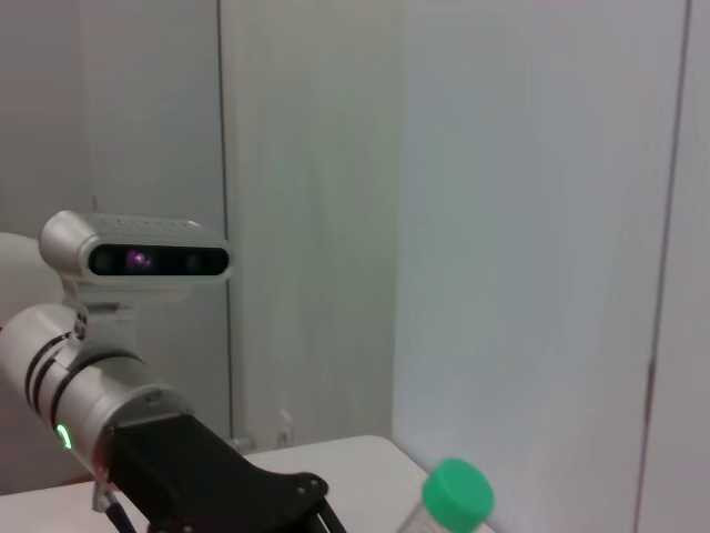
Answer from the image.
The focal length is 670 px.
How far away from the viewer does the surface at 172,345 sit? Seen from the camera, the surface at 172,345 lies at a depth of 1.87 m.
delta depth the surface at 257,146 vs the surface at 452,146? The additional distance from the camera to the surface at 257,146, beyond the surface at 452,146, is 0.92 m.
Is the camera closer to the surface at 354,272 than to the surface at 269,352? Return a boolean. true
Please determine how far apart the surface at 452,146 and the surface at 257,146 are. The distance from the surface at 452,146 to the surface at 257,146 is 0.99 m.
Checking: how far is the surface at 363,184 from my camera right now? Along the camera's viewing axis, the surface at 363,184 is 1.22 m out.
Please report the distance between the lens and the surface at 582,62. The camera sees the surface at 582,62 at a depth of 0.53 m.
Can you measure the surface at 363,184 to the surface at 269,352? The direct distance between the surface at 363,184 and the surface at 269,352 works out to 0.64 m.
